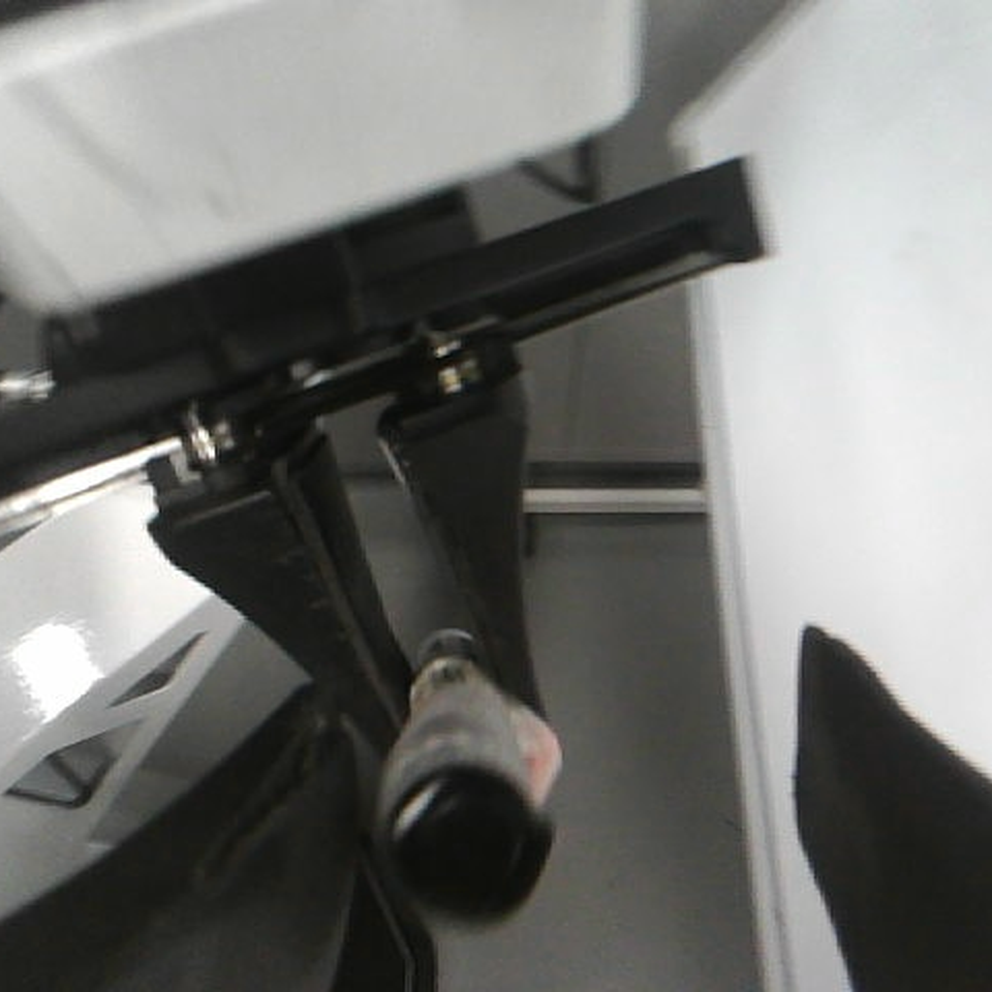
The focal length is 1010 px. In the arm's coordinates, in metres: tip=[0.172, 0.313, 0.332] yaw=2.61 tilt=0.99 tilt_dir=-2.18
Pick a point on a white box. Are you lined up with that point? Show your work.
White box: at (218, 125)
Where the gripper would land, going straight down: (572, 806)
Gap right in the image ≈ -0.038 m
Gap up in the image ≈ 0.038 m
Image right, in the arm's axes = (cos(yaw), sin(yaw)) = (cos(2.61), sin(2.61)) = (-0.862, 0.507)
Image up, in the arm's axes = (-sin(yaw), cos(yaw)) = (-0.507, -0.862)
Move = gap right × image right + gap up × image up = -0.038 × (-0.862, 0.507) + 0.038 × (-0.507, -0.862) = (0.013, -0.052) m
Goal = tip + move = (0.172, 0.313) + (0.013, -0.052) = (0.185, 0.261) m
Distance to move = √(0.013² + (-0.052)²) = 0.054 m
Lined up (within 0.02 m)? 0.054 ≥ 0.02, so no
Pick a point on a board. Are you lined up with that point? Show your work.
Board: at (982, 311)
Where the gripper would land, going straight down: (572, 806)
Gap right in the image ≈ 0.214 m
Gap up in the image ≈ 0.293 m
Image right, in the arm's axes = (cos(yaw), sin(yaw)) = (cos(2.61), sin(2.61)) = (-0.862, 0.507)
Image up, in the arm's axes = (-sin(yaw), cos(yaw)) = (-0.507, -0.862)
Move = gap right × image right + gap up × image up = 0.214 × (-0.862, 0.507) + 0.293 × (-0.507, -0.862) = (-0.333, -0.144) m
Goal = tip + move = (0.172, 0.313) + (-0.333, -0.144) = (-0.161, 0.169) m
Distance to move = √((-0.333)² + (-0.144)²) = 0.363 m
Lined up (within 0.02 m)? 0.363 ≥ 0.02, so no
